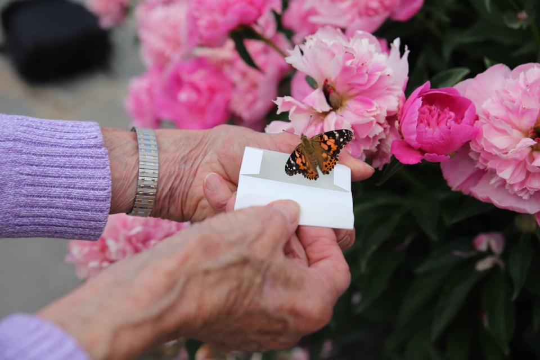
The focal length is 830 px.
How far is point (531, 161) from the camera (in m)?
0.538
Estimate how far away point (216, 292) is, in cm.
50.8
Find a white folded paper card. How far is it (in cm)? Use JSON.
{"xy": [295, 188], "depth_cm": 59.7}
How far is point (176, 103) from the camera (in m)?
0.776
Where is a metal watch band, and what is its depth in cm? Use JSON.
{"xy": [145, 171], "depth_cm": 66.2}
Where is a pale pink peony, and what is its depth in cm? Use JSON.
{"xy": [346, 88], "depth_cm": 56.9}
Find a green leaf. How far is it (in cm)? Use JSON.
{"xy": [499, 310], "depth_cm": 65.2}
